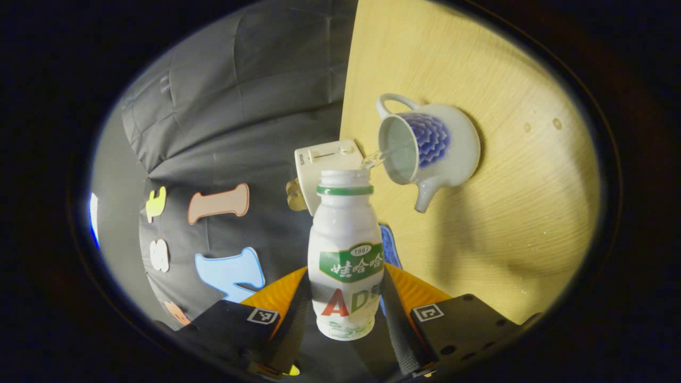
<question>Which one's further back, the lidless teapot at pixel <425, 146> or the surface at <277, 247>?
A. the surface at <277, 247> B. the lidless teapot at pixel <425, 146></question>
<answer>A</answer>
<question>What distance separates the surface at <258, 143> from the camera?
A. 1222 mm B. 2248 mm C. 665 mm</question>
<answer>C</answer>
<question>Tell me how far it is between the surface at <275, 277> and the lidless teapot at pixel <425, 146>.
A. 548 mm B. 1182 mm</question>
<answer>A</answer>
<question>In this picture, how far from the camera is the surface at <323, 234>?
A. 41 mm B. 102 mm C. 65 mm</question>
<answer>B</answer>
<question>hey which is further back, the surface at <349, 275> or the surface at <275, 277>
A. the surface at <275, 277> B. the surface at <349, 275></question>
<answer>A</answer>
<question>What depth would a depth sensor at the camera report for the surface at <353, 126>?
A. 890 mm B. 474 mm</question>
<answer>B</answer>
<question>How far from the camera would you say the surface at <210, 118> is?
A. 281 mm B. 511 mm</question>
<answer>B</answer>
